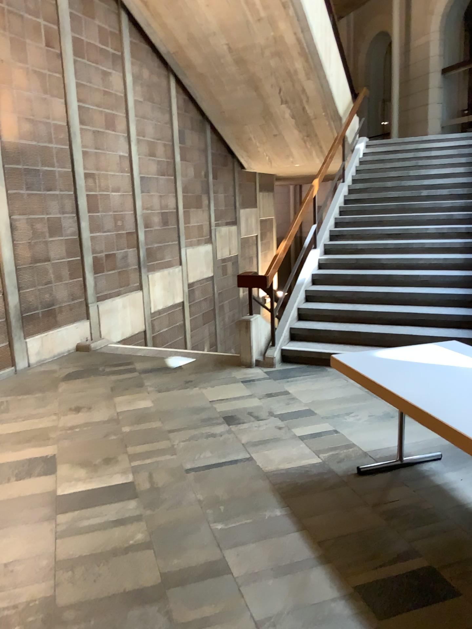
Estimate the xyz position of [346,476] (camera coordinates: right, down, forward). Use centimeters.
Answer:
(66, 100, 309)

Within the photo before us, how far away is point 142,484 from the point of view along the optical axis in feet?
10.1

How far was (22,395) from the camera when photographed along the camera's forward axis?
464 cm

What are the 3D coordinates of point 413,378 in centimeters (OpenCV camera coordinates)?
(89, 35, 261)

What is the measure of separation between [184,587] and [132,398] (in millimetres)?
2351

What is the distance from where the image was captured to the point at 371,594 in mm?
2166

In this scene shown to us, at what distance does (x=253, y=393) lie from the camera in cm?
450

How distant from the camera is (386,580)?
2246 mm

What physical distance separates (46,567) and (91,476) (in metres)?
0.81

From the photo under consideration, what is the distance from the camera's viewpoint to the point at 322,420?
12.8ft

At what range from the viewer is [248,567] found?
2.34 metres

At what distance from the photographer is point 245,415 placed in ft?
13.3

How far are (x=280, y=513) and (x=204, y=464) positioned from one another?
2.32 feet

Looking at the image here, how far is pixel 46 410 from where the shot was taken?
428 cm

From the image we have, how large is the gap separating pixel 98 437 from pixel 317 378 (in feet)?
6.83

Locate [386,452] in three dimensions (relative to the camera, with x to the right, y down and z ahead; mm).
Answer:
(980, 938, 3383)

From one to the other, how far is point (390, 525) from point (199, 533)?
3.15 ft
